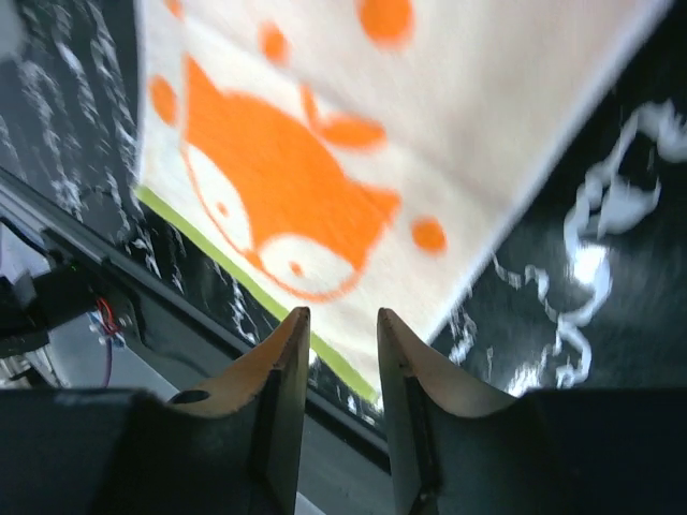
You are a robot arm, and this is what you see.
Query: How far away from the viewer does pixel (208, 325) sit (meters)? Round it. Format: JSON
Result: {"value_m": 0.38}
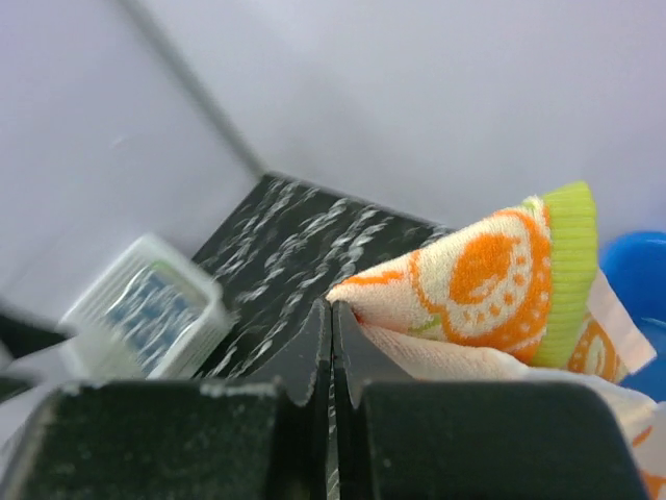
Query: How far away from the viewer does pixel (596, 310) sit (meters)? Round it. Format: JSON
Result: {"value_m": 0.16}
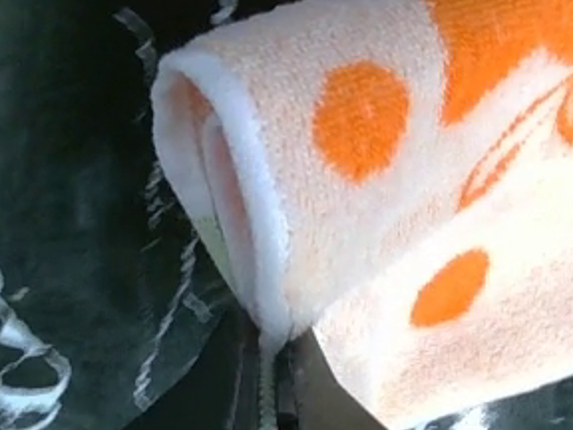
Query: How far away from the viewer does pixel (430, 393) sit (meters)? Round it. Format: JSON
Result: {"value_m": 0.19}
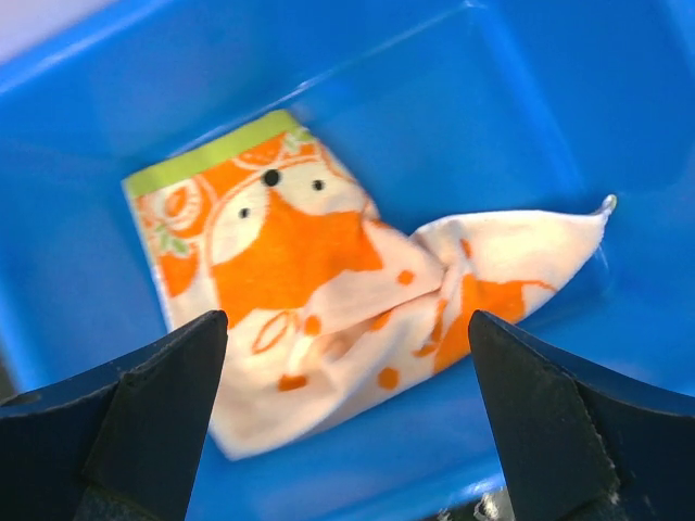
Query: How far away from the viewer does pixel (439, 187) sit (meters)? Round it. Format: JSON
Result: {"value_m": 0.32}
